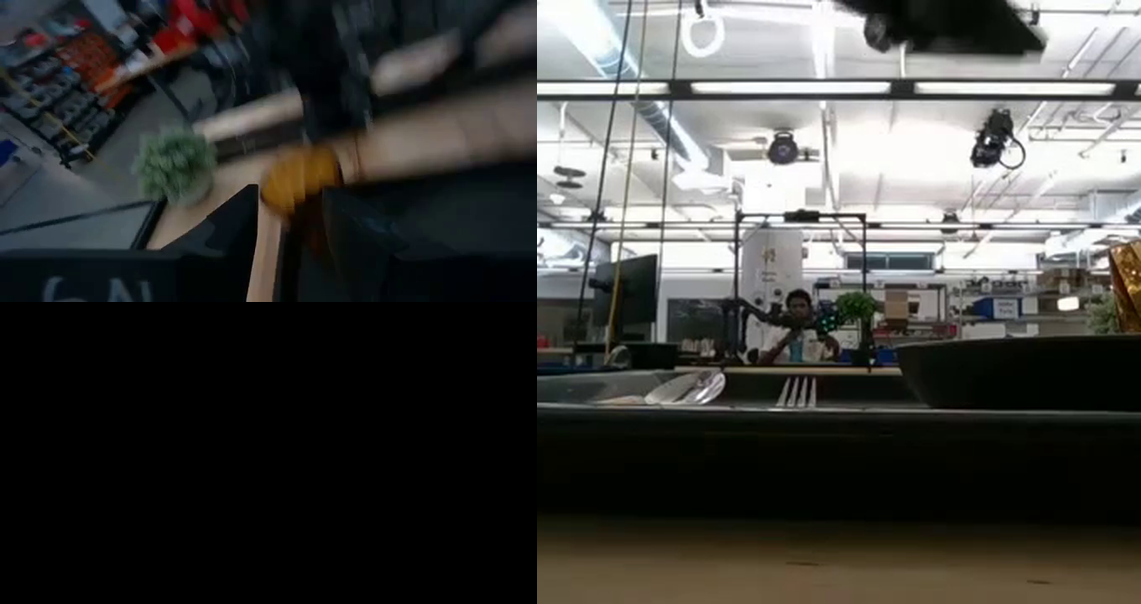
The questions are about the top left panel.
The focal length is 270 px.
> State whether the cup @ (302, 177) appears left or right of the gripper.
Pretty sure it's right.
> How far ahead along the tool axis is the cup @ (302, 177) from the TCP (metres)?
0.158 metres more.
